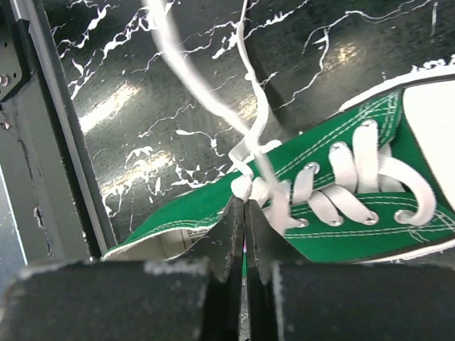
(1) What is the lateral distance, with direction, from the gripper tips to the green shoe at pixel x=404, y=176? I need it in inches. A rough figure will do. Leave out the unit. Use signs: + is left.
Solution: -3
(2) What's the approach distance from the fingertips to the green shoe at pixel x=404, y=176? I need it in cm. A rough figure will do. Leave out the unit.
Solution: 1
